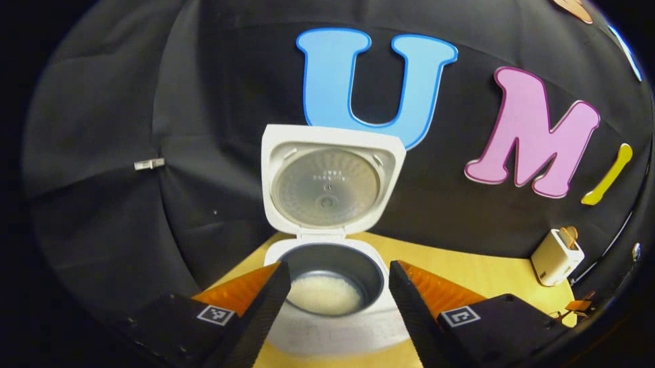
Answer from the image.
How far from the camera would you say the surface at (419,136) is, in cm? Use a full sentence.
The surface at (419,136) appears at a camera distance of 41.1 centimeters.
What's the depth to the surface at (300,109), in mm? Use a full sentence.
Seen from the camera, the surface at (300,109) lies at a depth of 469 millimeters.
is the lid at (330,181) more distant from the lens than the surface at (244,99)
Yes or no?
no
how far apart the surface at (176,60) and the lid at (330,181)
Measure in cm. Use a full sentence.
The surface at (176,60) and the lid at (330,181) sit about 63.2 centimeters from each other.
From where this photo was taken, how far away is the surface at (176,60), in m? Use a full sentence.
The surface at (176,60) is at a depth of 0.435 meters.
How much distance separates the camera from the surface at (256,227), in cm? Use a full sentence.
In this image, the depth of the surface at (256,227) is roughly 79.3 centimeters.
